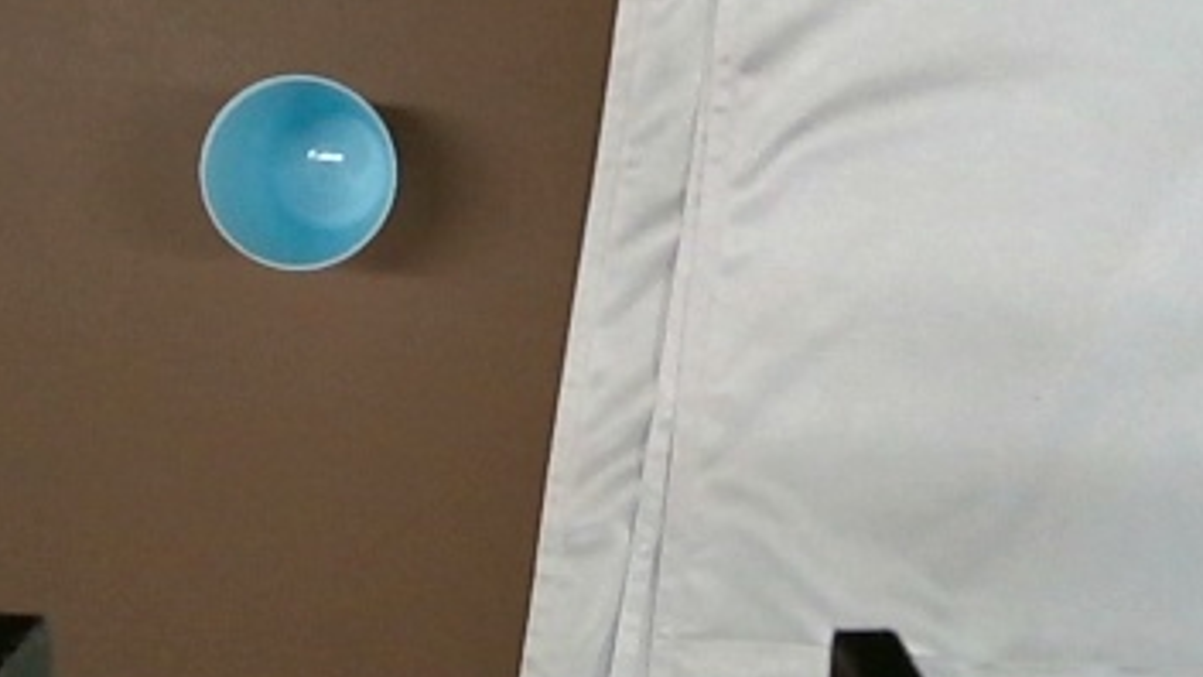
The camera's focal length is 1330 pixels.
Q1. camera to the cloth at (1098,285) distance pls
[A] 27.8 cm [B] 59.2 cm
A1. B

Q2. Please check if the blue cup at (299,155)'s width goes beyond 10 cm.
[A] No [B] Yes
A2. A

